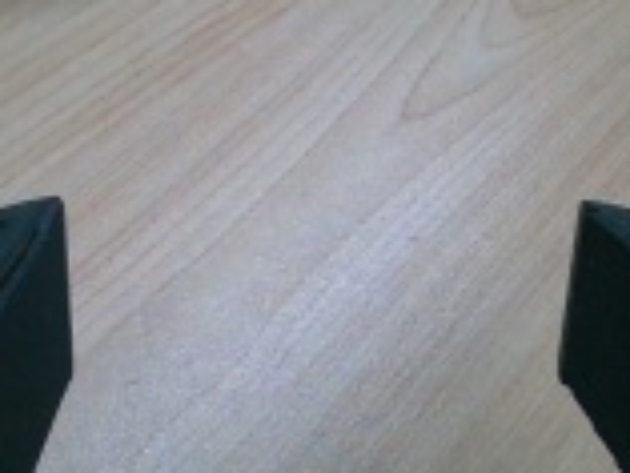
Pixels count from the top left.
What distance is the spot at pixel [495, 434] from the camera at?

about 15.0 cm

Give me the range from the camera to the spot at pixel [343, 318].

about 16.3 cm

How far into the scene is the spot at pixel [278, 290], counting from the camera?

about 16.6 cm

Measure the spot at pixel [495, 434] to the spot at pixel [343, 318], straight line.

about 3.3 cm

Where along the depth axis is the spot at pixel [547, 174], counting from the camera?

about 18.4 cm

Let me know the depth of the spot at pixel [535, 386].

about 15.5 cm

